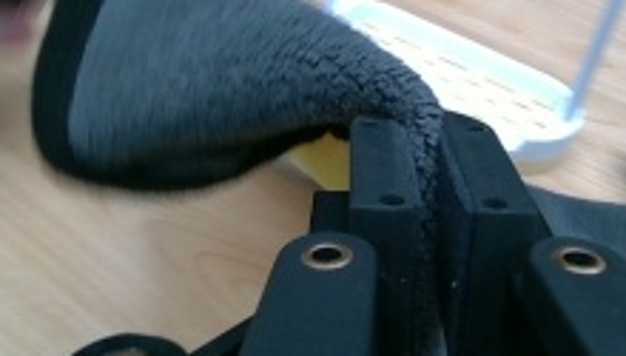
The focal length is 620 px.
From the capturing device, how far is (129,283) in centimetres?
26.7

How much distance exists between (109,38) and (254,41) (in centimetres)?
3.9

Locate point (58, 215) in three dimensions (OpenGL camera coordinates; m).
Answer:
(-0.114, -0.016, -0.291)

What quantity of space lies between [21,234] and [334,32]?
204mm

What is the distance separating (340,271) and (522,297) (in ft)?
0.070

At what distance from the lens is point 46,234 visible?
28.3cm

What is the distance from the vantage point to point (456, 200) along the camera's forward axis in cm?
8.5

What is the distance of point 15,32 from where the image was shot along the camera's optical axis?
0.951 feet

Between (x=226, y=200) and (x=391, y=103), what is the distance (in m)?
0.189

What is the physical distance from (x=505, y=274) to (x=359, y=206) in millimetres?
21

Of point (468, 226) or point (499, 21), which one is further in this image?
point (499, 21)

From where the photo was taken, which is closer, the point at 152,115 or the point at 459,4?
the point at 152,115

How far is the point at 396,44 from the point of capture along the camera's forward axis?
381mm

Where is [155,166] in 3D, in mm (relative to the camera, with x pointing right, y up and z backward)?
(-39, 3, -159)

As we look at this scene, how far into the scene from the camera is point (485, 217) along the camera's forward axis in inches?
3.02

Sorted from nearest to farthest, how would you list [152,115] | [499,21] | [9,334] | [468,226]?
[468,226] < [152,115] < [9,334] < [499,21]

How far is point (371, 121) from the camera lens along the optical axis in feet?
0.377

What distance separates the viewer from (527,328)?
7.2cm

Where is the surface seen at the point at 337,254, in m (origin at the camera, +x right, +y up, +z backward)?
(0.003, -0.009, -0.073)

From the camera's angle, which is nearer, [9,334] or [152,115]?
[152,115]

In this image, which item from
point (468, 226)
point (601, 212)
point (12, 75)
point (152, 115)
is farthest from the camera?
point (12, 75)

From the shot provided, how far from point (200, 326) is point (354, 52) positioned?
0.159 m

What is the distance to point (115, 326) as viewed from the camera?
9.97 inches
